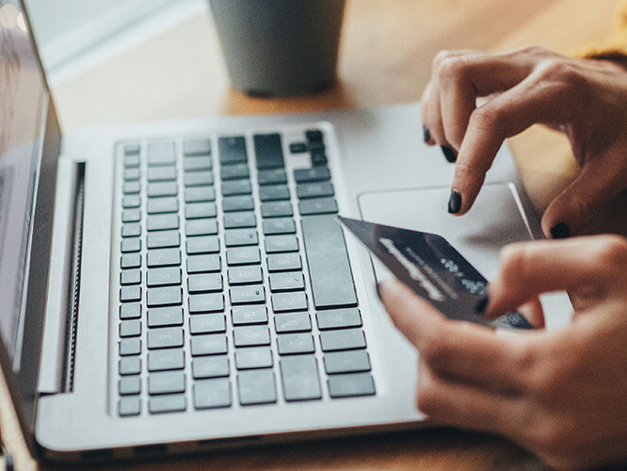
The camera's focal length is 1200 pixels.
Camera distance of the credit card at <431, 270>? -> Roughly 49.3 centimeters.
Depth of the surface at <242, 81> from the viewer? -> Close to 69.6 centimeters.
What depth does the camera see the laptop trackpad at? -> Maybe 54.6 centimeters.
